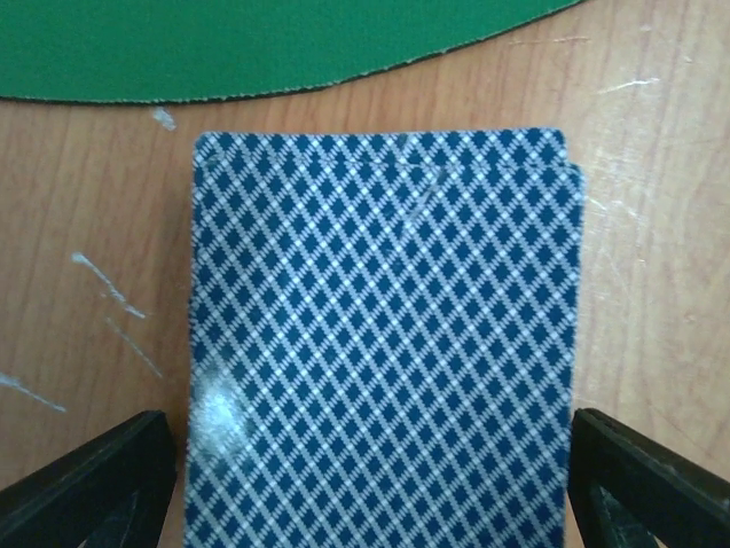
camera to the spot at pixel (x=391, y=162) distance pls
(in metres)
Looks like 0.071 metres.
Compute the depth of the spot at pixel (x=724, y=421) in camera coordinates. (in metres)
It's about 0.099 metres away.
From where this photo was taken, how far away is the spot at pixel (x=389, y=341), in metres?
I'd estimate 0.073 metres.
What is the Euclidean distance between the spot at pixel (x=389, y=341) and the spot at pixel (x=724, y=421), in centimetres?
8.3 centimetres
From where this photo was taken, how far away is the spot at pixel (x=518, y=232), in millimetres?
Approximately 71 millimetres.
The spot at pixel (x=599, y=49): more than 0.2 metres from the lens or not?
No
